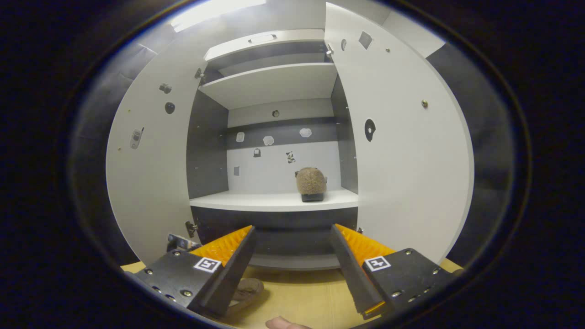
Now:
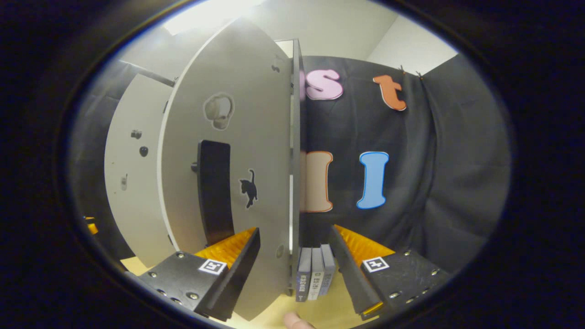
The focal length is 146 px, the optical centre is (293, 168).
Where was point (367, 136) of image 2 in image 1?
hidden
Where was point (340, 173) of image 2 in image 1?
hidden
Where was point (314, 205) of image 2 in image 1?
hidden
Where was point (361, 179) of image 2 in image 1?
hidden
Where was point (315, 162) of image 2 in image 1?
hidden
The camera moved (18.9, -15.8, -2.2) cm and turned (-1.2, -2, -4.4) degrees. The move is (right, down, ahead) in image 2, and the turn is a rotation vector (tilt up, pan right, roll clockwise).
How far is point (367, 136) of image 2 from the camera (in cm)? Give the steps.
Match in image 1: hidden, so can't triangulate
Depth ~ 64.1 cm
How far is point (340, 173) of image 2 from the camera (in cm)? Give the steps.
Match in image 1: hidden, so can't triangulate
Depth ~ 66.9 cm
